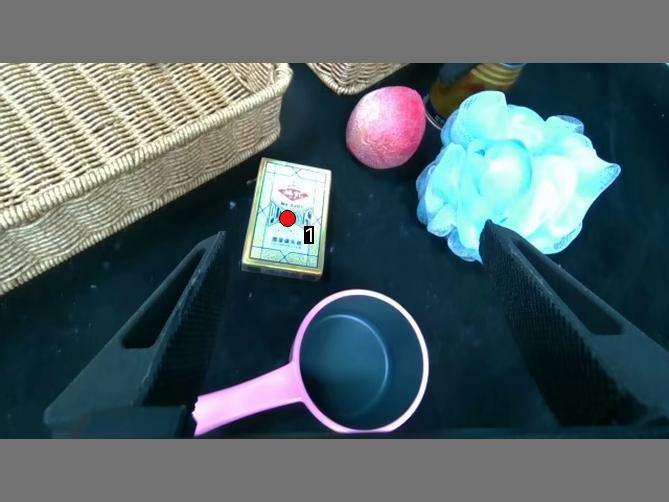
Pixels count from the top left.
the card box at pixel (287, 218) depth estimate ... 27 cm.
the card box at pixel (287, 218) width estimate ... 6 cm.
